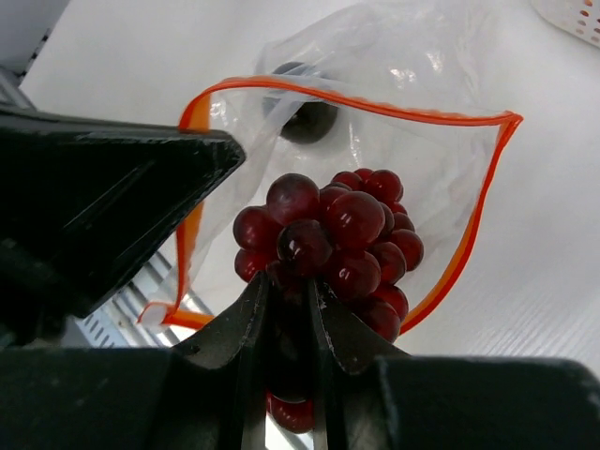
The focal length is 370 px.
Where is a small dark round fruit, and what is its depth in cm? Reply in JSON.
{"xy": [354, 217], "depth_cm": 12.8}
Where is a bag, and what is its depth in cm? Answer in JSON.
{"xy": [395, 66], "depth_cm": 31.0}
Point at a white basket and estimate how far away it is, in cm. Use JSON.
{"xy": [576, 16], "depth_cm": 23.7}
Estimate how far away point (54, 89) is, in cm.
46.7
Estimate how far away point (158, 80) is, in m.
0.404
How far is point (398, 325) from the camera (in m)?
0.133
